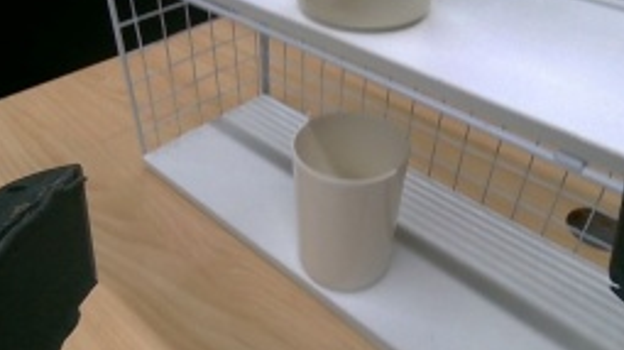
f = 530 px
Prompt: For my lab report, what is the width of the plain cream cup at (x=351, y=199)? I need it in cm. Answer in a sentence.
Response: It's about 6.2 centimeters across.

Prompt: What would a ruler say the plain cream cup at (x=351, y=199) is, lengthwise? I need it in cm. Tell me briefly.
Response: Maybe 12.0 centimeters.

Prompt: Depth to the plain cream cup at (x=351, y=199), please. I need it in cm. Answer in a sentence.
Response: Its depth is about 30.3 centimeters.

